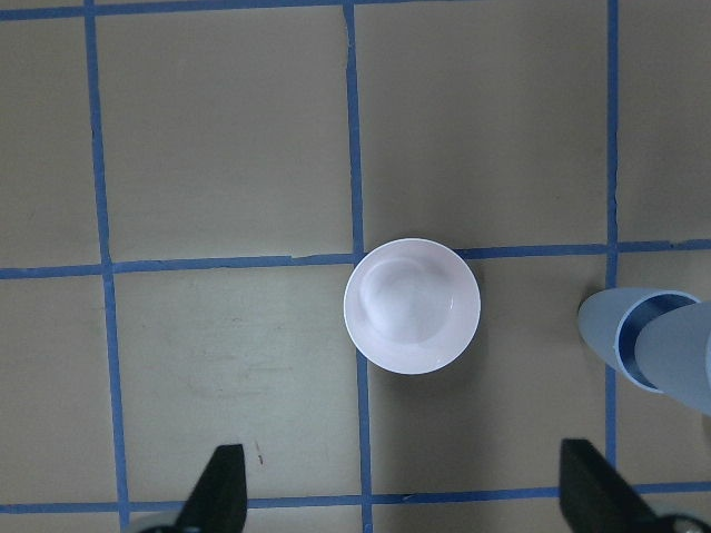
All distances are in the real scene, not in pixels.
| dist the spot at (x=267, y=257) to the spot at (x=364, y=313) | 10.5 cm |
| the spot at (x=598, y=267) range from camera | 48.5 cm |
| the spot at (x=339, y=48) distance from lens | 47.4 cm |
